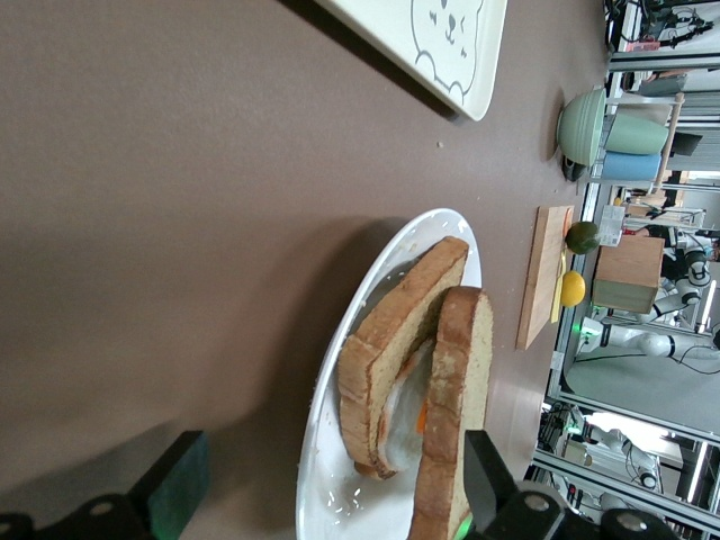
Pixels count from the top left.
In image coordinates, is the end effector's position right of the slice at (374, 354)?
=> no
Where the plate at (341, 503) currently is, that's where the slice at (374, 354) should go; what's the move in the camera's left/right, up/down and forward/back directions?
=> left 1.7 centimeters, down 9.1 centimeters, forward 4.9 centimeters
